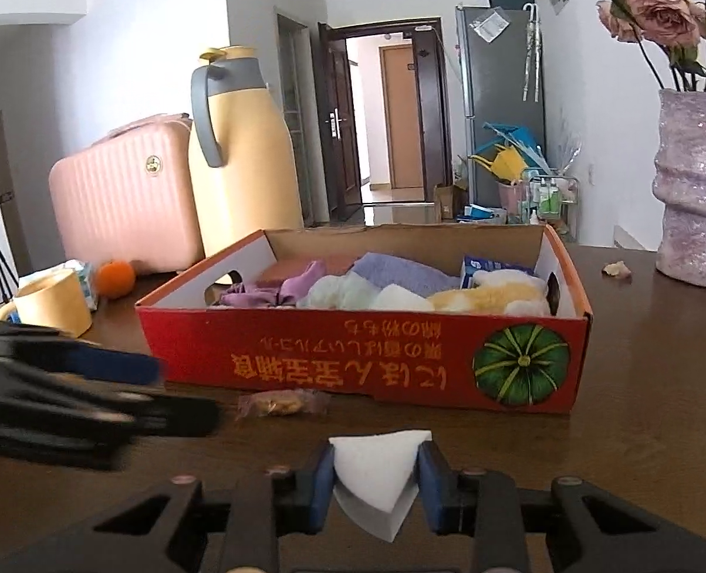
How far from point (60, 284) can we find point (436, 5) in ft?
15.49

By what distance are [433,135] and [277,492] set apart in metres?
4.76

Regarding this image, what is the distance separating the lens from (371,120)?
4.88 metres

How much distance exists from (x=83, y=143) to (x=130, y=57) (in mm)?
859

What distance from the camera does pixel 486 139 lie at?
2775mm

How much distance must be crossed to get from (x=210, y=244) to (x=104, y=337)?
0.18 m

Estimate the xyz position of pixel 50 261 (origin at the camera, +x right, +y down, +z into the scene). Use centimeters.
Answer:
(-301.7, -35.7, 362.0)

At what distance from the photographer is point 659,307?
37.7 centimetres

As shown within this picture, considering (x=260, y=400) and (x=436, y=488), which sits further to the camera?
(x=260, y=400)

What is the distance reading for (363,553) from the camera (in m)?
0.17

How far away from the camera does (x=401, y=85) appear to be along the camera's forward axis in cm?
465.4

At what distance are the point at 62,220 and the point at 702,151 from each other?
3.075ft

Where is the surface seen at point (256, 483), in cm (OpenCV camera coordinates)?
(-2.3, 4.4, 9.1)

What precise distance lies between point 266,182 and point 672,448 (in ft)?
1.62

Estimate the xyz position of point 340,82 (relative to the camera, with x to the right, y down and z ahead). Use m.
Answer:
(-0.152, -2.204, 4.354)

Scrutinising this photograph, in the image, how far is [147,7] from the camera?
2.50m

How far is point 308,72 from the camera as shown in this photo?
384.7 cm

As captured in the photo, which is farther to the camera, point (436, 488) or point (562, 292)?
point (562, 292)

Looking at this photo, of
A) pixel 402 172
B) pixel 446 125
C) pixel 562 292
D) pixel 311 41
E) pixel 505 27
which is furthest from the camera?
pixel 402 172

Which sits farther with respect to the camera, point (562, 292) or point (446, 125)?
point (446, 125)

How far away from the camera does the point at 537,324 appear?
230mm

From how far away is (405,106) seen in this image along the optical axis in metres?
4.72

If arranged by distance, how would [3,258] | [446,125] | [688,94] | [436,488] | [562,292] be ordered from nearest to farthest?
[436,488] < [562,292] < [688,94] < [3,258] < [446,125]
